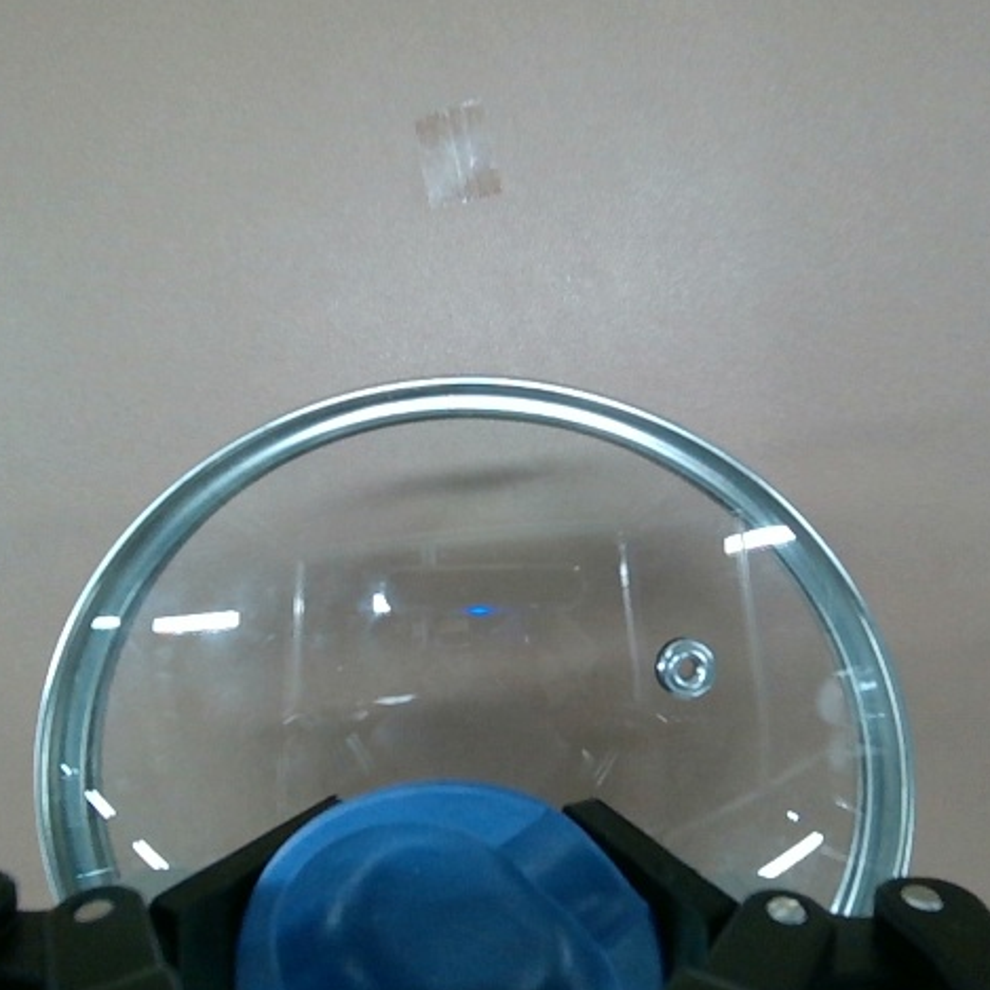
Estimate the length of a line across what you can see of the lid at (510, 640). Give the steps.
Physical size ≈ 17.0 cm
Endpoints: (64, 631), (883, 649)
Size in the image = √((883 - 64)² + (649 - 631)²) = 819 px
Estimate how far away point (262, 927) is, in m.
0.10
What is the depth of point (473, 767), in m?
0.27
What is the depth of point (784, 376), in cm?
26.3
